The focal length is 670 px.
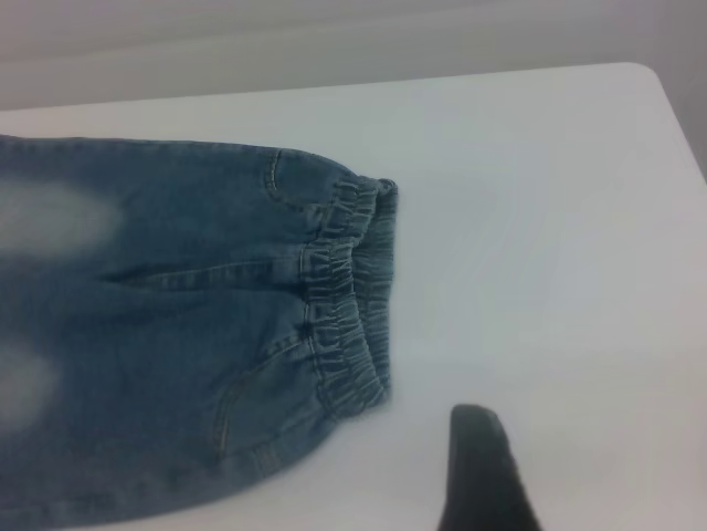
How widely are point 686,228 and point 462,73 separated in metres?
0.308

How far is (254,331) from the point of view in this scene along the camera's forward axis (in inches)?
20.27

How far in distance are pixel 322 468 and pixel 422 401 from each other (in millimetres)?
83

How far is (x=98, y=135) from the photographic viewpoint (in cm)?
70.8

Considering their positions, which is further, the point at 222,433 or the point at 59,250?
the point at 59,250

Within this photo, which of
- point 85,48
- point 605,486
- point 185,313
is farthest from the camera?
point 85,48

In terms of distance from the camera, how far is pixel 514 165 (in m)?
0.605

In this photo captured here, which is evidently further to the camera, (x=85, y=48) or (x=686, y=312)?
(x=85, y=48)

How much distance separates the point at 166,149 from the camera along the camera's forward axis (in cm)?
67.4

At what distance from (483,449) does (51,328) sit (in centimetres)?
50.9

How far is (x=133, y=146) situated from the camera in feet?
2.245

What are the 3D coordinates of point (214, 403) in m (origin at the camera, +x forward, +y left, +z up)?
(0.484, 0.095, -0.094)

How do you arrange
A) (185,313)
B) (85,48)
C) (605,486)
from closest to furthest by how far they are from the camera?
(605,486) < (185,313) < (85,48)

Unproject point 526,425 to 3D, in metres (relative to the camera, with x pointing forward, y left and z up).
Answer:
(0.450, -0.119, -0.102)

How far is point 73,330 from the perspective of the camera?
539 millimetres

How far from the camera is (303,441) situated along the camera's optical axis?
0.457m

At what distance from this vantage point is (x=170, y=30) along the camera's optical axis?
2.376 feet

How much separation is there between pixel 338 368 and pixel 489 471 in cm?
38.8

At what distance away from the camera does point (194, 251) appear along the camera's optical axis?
0.579 metres

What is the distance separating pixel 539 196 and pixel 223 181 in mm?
288

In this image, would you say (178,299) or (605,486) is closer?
(605,486)

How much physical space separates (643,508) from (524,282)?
0.181 metres

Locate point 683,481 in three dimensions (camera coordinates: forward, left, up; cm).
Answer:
(41.6, -20.6, -12.9)
